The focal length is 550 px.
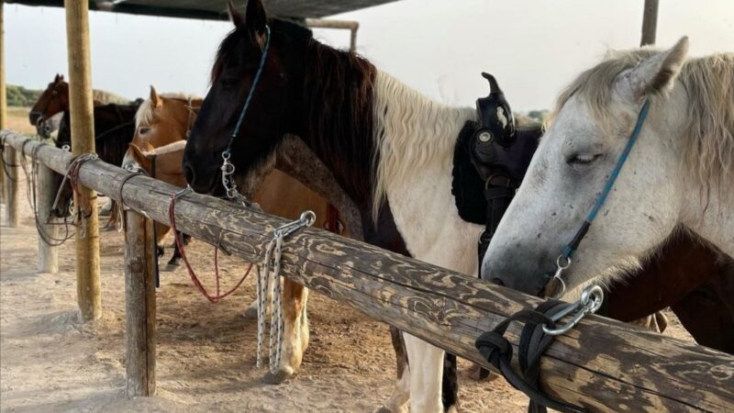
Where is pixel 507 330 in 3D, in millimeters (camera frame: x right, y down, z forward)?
(279, 246, 1096)

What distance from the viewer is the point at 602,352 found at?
949mm

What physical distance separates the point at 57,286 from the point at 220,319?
6.05ft

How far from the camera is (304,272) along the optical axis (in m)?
1.74

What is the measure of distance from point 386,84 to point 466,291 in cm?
154

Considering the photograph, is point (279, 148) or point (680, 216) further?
point (279, 148)

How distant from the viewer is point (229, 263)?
6422mm

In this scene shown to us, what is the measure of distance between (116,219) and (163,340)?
153 inches

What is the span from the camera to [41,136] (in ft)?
30.1

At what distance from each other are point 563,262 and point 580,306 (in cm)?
40

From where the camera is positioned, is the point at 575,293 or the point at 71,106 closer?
the point at 575,293

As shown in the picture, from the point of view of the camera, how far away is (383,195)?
2.49m

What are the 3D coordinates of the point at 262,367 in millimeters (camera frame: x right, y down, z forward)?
(-706, 1092, 3754)

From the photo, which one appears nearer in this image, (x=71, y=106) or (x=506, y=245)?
(x=506, y=245)

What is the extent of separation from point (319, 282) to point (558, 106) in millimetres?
861

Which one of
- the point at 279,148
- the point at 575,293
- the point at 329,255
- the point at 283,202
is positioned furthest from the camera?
the point at 283,202

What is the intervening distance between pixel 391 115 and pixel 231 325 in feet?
8.98

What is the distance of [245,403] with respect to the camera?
3.23 meters

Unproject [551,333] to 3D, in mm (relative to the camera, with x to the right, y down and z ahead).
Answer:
(334, 229, 999)

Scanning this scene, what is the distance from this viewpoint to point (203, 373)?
11.8ft

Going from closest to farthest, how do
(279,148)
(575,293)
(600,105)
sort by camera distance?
(600,105), (575,293), (279,148)

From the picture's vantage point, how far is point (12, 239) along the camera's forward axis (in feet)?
23.3

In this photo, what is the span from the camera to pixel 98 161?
3875 mm
